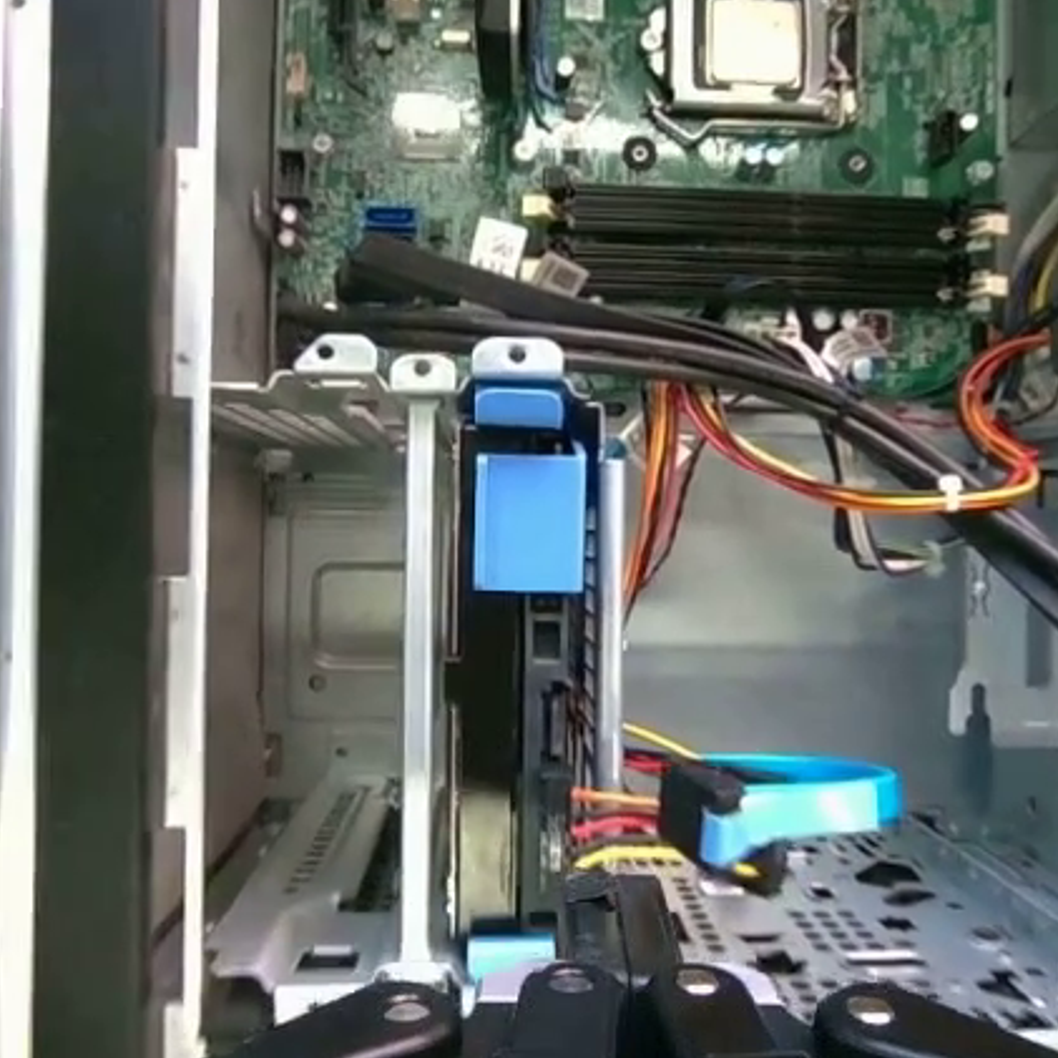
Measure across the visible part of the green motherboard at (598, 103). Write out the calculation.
Actual span: about 24.5 cm
Edges: (280, 103), (998, 103)
Apparent span = 998 - 280 = 718 px
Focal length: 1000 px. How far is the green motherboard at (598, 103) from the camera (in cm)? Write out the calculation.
Depth = focal length * actual span / apparent span = 1000 * 24.5 / 718 = 34.1 cm
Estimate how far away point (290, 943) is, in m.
0.201
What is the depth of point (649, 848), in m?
0.191
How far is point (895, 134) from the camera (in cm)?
33.9
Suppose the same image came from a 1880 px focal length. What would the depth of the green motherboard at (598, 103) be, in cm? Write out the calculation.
Depth = focal length * actual span / apparent span = 1880 * 24.5 / 718 = 64.2 cm
